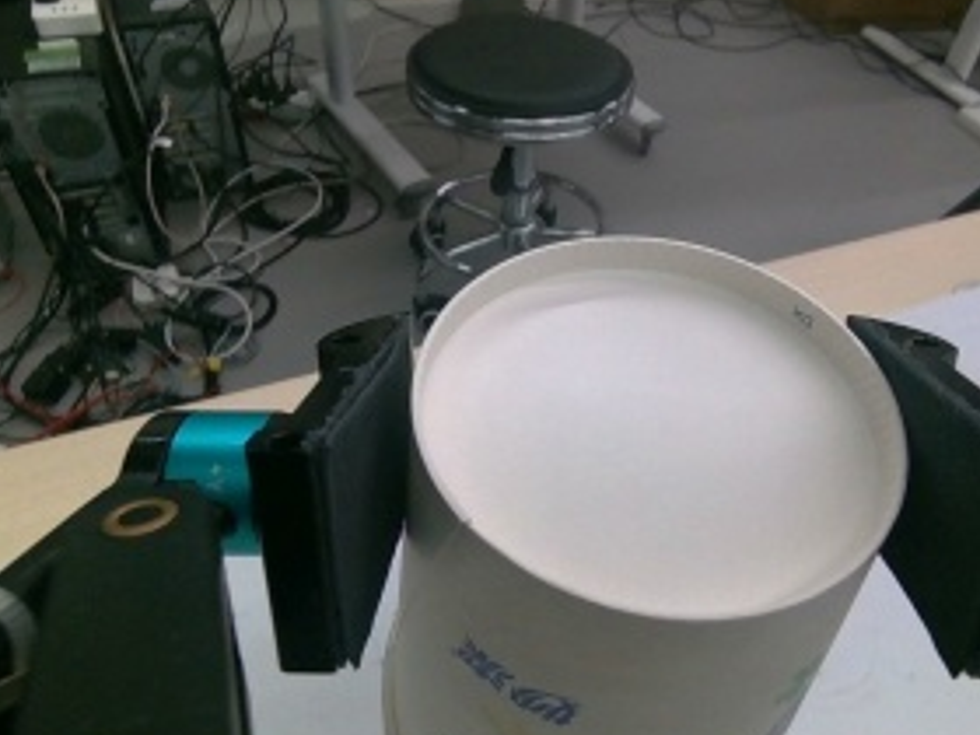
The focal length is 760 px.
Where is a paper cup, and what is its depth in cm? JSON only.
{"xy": [659, 439], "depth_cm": 8.2}
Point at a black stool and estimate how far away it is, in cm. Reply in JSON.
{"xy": [516, 78], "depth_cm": 100.8}
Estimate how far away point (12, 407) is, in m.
1.119
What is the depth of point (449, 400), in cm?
8.4
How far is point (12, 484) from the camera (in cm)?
29.3
